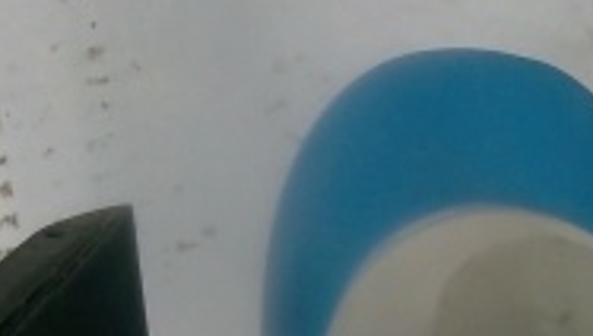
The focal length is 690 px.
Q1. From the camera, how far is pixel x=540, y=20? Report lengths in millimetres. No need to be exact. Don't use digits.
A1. Two hundred thirty-nine millimetres.

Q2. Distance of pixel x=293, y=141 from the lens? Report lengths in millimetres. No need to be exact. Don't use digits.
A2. Two hundred fifty millimetres.

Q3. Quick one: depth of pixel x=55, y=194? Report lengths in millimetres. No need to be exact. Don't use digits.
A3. Two hundred sixty-one millimetres.

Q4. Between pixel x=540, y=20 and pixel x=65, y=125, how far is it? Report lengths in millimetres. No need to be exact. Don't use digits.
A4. One hundred seventy-five millimetres.

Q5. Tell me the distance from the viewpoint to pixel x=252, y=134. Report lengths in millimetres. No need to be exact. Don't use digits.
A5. Two hundred fifty-two millimetres.

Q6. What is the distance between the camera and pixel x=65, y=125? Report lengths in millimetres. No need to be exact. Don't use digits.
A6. Two hundred sixty millimetres.

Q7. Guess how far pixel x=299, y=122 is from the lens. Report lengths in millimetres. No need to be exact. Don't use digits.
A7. Two hundred fifty millimetres.

